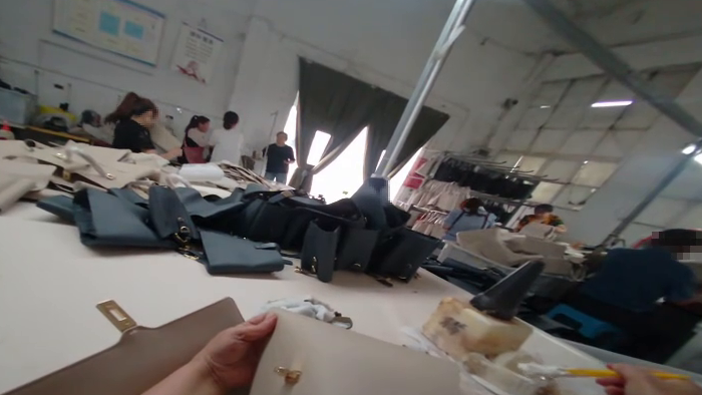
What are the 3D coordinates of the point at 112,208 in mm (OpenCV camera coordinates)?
(-528, 19, 643)

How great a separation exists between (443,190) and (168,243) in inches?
249.19

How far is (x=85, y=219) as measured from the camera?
0.638 m

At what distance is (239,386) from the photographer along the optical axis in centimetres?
25.8

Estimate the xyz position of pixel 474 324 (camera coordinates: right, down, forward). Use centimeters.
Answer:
(20.5, 27.7, 52.9)

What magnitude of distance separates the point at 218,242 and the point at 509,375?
64.0cm

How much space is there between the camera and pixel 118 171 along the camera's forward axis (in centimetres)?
103.7

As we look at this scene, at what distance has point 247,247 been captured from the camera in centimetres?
72.1

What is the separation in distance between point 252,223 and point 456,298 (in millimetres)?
600

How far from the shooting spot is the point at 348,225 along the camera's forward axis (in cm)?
84.6

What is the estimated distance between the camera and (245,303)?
0.445 meters

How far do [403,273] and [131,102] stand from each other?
2.605m

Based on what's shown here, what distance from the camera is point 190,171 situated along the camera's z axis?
5.313 ft

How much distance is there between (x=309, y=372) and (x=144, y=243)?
1.900 feet

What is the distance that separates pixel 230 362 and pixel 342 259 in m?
0.599

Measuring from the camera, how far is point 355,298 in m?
0.685

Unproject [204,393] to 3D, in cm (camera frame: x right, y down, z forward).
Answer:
(-12.6, 22.8, 22.1)

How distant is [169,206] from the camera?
2.340ft
